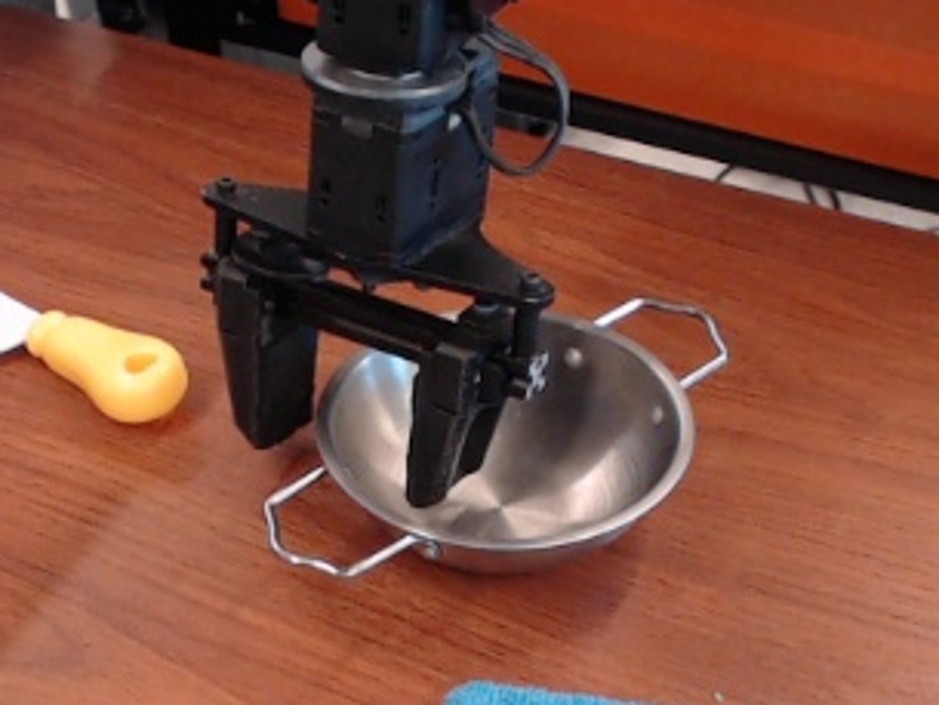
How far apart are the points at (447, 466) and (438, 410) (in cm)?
1.7
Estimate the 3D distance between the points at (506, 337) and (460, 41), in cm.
7.3
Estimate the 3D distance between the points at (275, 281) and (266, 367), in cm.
2.5
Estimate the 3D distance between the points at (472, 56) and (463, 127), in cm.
1.7
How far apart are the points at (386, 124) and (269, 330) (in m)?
0.075
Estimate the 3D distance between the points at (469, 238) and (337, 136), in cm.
4.5
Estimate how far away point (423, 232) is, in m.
0.469
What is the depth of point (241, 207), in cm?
48.6
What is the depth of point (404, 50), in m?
0.436
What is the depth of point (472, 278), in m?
0.460
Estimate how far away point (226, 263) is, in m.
0.491
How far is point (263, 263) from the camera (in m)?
0.492
